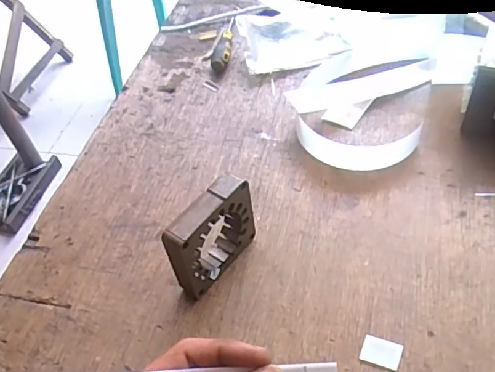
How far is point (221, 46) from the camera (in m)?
0.577
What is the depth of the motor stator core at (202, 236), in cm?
36.4
